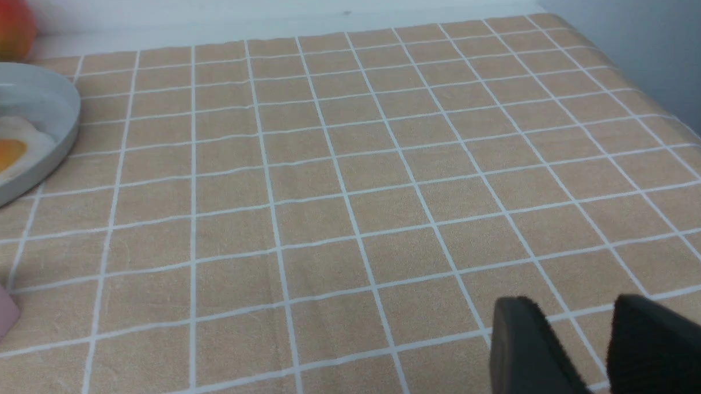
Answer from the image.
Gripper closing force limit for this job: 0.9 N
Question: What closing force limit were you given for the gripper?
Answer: 0.9 N

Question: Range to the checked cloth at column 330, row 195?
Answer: Looks like 342 millimeters.

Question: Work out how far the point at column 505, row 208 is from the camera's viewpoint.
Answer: The camera is 333 millimeters from the point at column 505, row 208.

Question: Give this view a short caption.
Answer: Tan grid-patterned cloth with a dish at its edge

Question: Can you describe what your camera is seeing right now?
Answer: I see a tan cloth with a pale grid pattern spread over a surface, with part of a grey dish holding something white and orange at the left, a reddish round object in the top left corner, a bit of something pink at the left edge, and dark gripper fingers at the bottom right.

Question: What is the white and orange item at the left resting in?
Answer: It is resting in a round grey dish.

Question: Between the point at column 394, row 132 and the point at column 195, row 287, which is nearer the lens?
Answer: That's the point at column 195, row 287.

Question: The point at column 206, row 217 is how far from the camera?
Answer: Somewhere near 326 millimeters.

